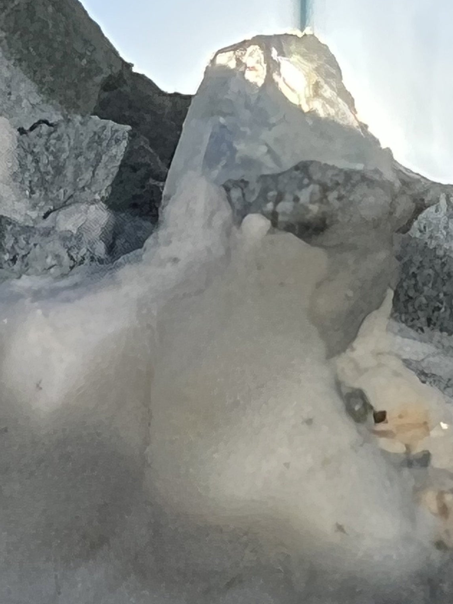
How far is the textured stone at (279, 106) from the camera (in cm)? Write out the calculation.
Endpoints: (165, 184), (394, 162)
Physical size ~ 3.8 cm
Size in the image = sqrt((394 - 165)**2 + (184 - 162)**2) = 230 px
Focal length ~ 1050 px
Distance from the camera = focal length * physical size / size in the image = 1050 * 3.8 / 230 = 17.3 cm
